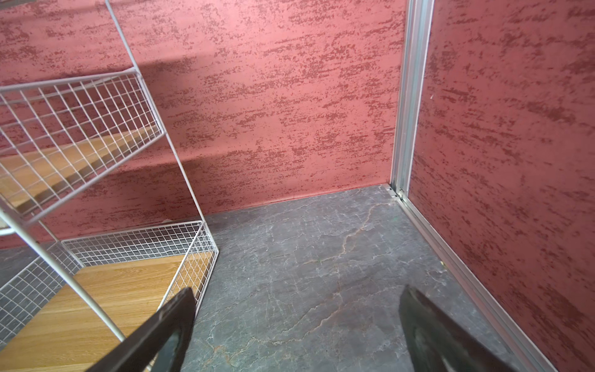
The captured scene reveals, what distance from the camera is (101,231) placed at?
0.584 m

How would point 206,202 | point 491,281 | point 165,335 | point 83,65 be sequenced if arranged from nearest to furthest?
point 165,335 → point 491,281 → point 83,65 → point 206,202

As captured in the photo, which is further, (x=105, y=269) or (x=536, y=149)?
(x=105, y=269)

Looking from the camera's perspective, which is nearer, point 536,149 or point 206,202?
point 536,149

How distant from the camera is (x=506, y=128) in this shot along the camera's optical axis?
0.270 m

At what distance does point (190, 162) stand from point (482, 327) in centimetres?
57.3

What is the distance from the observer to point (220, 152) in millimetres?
487

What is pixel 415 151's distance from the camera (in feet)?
1.579

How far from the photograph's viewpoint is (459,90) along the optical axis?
0.335 m

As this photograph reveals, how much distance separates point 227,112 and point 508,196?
0.487 metres

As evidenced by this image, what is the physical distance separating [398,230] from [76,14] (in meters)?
0.670

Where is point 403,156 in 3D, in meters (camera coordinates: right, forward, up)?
(0.261, 0.502, 0.055)

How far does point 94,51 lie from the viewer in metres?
0.378

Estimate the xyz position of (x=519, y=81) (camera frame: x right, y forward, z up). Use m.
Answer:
(0.267, 0.247, 0.111)

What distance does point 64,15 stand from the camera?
0.351 metres

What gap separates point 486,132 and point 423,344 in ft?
1.108

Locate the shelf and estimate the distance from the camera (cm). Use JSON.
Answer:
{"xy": [122, 290], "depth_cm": 37.3}

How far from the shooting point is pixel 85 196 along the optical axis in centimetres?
52.6
